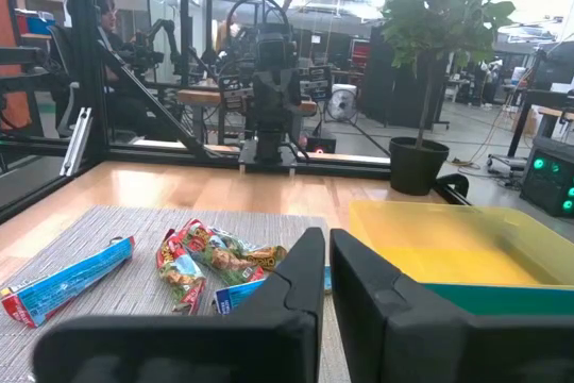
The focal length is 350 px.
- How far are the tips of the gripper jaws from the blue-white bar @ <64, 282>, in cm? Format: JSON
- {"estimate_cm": 31.6}
